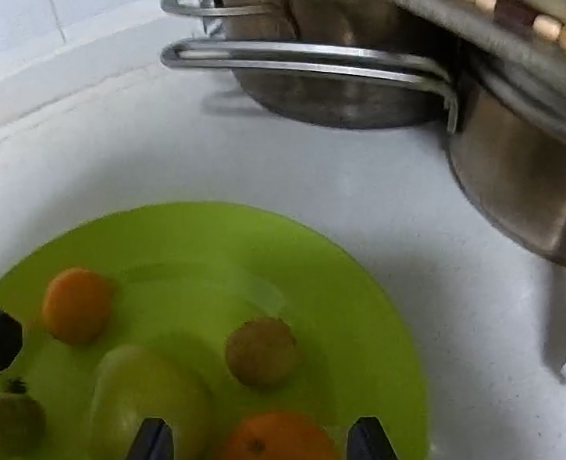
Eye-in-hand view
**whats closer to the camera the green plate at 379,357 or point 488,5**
point 488,5

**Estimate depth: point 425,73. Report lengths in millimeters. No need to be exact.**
251 millimeters

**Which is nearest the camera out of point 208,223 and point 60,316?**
point 60,316

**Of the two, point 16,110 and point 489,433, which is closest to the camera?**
point 489,433

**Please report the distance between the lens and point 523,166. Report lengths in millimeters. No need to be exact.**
212 millimeters

